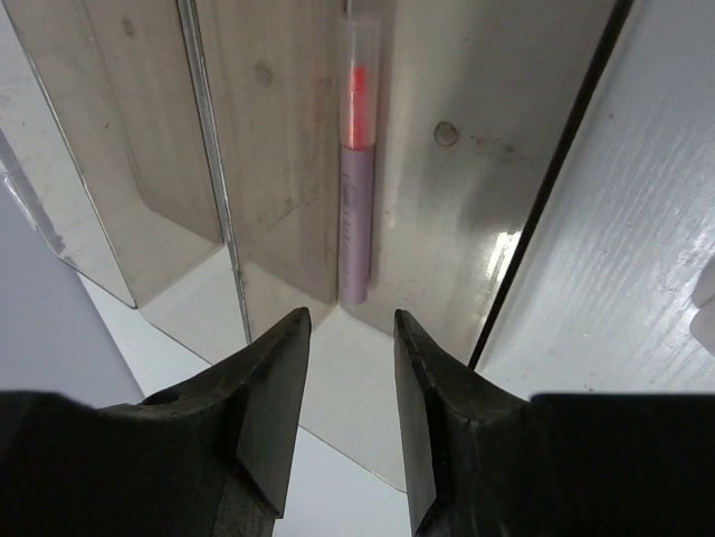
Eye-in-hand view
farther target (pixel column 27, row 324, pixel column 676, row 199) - Pixel column 27, row 324
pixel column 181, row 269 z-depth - 23 centimetres
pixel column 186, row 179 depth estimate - 23 centimetres
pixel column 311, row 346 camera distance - 21 centimetres
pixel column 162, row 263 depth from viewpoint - 22 centimetres
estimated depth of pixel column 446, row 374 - 9 centimetres
